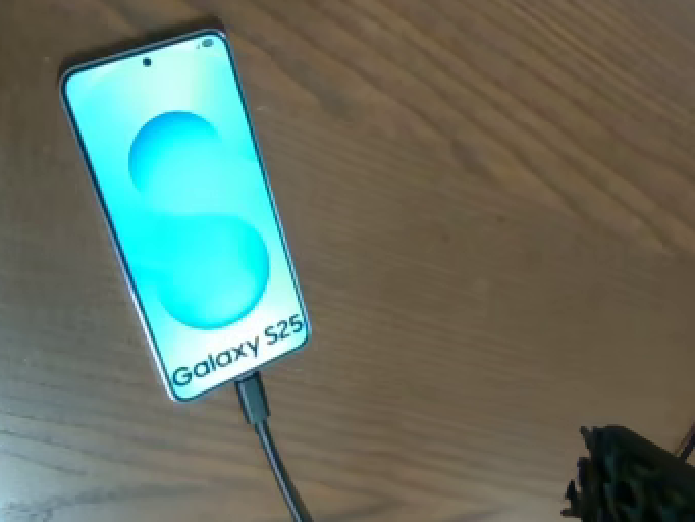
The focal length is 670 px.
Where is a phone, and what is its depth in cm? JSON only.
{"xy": [155, 96], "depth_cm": 25.7}
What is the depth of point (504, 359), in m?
0.38
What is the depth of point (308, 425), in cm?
32.5
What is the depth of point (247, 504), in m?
0.32
